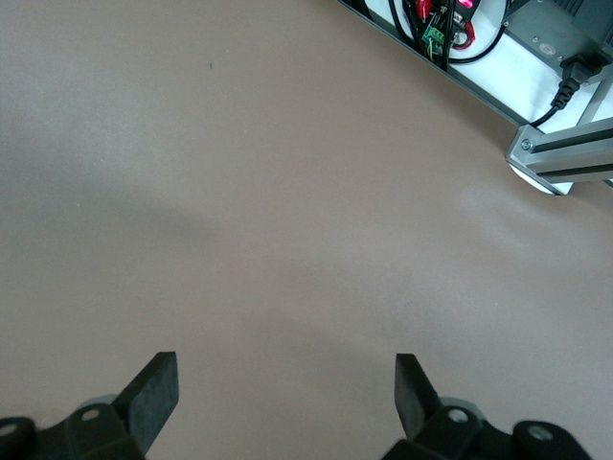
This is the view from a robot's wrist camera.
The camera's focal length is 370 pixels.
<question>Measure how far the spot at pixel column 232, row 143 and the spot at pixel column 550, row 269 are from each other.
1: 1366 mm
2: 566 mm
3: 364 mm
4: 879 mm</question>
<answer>3</answer>
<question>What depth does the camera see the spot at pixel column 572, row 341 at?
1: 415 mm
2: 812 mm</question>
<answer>1</answer>
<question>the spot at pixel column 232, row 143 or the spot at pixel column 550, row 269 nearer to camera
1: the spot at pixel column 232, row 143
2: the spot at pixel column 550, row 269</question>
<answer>1</answer>
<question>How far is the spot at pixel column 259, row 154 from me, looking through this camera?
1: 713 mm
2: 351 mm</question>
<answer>2</answer>
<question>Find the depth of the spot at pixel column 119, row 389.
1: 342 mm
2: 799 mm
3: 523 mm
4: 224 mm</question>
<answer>1</answer>
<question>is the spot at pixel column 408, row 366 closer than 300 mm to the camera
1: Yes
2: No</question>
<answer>1</answer>
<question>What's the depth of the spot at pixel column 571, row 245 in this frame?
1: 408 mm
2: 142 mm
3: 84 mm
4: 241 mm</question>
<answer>1</answer>
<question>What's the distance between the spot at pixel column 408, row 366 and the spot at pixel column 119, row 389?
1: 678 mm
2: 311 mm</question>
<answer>2</answer>
